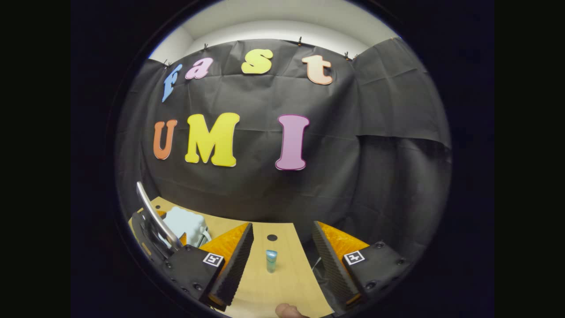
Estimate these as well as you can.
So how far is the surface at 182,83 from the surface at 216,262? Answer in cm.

114.8 cm

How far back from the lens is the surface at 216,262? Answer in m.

0.063 m

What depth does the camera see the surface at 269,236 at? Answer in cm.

70.8 cm

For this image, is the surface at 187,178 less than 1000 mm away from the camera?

Yes

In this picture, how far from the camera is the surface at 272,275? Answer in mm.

435 mm

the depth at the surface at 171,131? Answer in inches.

27.5 in

